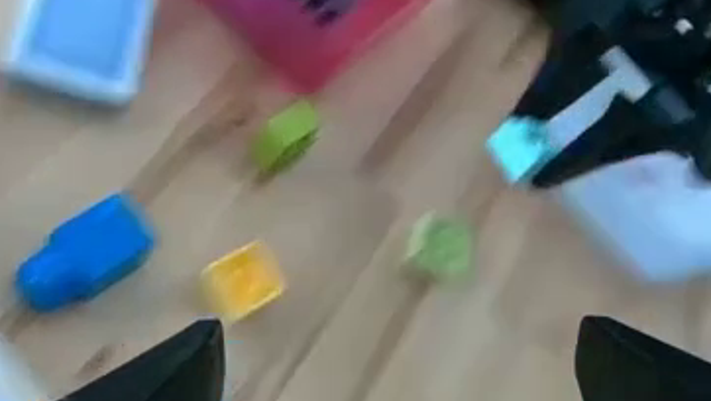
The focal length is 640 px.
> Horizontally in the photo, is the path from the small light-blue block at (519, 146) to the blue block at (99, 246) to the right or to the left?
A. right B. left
B
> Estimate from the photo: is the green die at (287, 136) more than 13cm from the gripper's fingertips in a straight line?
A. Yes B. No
A
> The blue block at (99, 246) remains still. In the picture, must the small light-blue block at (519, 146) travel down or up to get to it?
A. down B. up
A
